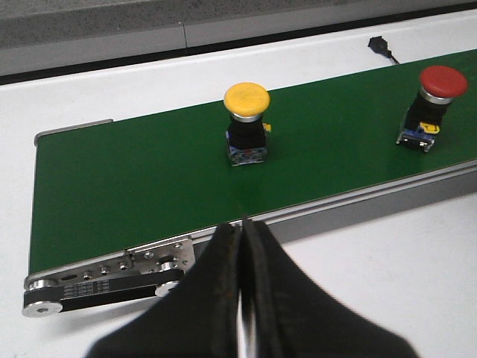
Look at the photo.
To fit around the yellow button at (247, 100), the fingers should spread 3.8 cm.
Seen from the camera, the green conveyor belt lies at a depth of 34.0 cm.
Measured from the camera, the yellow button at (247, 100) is 30.0 cm away.
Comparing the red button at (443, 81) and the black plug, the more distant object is the black plug.
